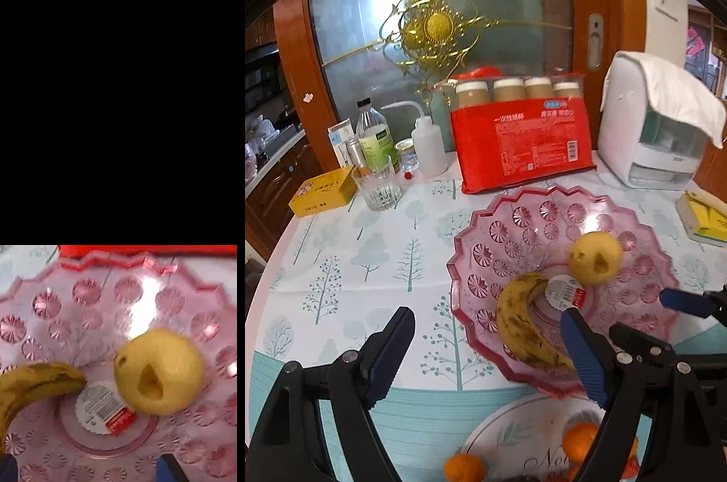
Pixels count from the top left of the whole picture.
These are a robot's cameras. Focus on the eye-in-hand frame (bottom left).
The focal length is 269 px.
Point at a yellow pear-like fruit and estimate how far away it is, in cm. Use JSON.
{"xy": [162, 377], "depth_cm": 19.0}
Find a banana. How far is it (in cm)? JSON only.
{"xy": [6, 405], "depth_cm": 20.1}
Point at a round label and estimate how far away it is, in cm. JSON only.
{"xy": [102, 408], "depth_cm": 24.2}
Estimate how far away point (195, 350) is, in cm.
18.8
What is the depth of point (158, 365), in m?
0.190
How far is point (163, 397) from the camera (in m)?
0.196
